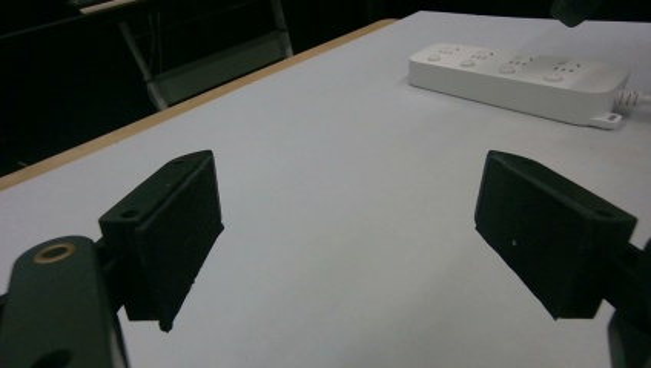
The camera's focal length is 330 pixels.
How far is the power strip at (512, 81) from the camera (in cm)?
31.4
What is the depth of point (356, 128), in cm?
35.9
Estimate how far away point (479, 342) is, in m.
0.167
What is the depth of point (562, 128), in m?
0.295
